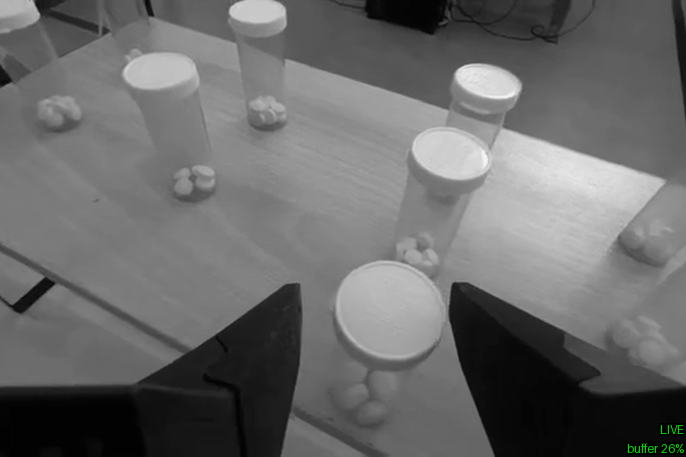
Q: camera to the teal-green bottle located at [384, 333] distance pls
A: ~9.0 centimeters
